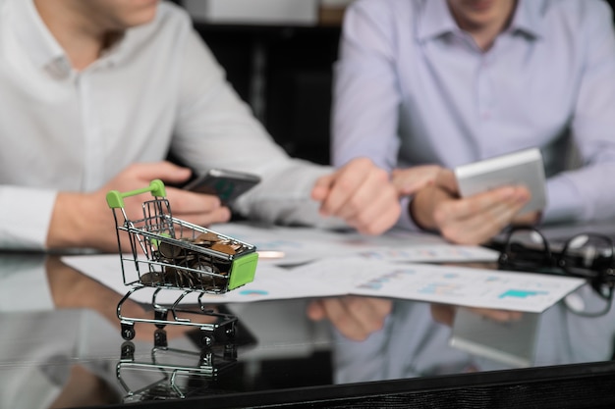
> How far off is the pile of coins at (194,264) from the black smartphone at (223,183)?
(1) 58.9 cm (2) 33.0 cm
2
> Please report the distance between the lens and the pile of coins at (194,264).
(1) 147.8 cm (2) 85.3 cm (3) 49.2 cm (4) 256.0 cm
2
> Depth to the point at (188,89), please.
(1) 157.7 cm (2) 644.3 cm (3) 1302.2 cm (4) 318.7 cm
1
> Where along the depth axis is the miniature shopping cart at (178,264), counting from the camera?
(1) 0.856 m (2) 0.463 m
1
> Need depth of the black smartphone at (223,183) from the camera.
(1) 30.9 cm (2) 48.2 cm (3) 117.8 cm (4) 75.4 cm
3
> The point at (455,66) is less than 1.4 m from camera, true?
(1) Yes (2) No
2
